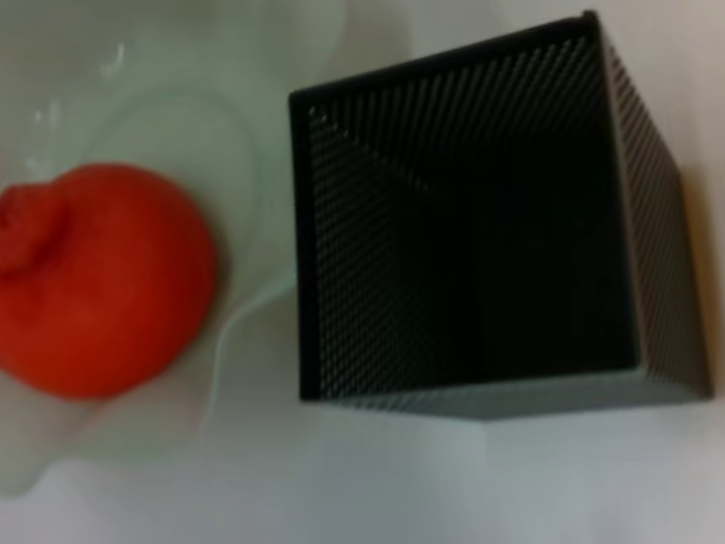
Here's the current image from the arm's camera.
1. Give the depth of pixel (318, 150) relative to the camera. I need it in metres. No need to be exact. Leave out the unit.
0.21
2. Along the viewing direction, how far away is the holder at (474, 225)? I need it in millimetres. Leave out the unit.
292
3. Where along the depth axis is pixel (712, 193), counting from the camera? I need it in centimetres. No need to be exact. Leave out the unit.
27
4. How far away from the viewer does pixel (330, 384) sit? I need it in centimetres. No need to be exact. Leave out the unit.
20
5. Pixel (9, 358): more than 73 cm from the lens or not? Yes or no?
no
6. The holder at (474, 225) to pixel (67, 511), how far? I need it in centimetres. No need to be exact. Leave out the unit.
19
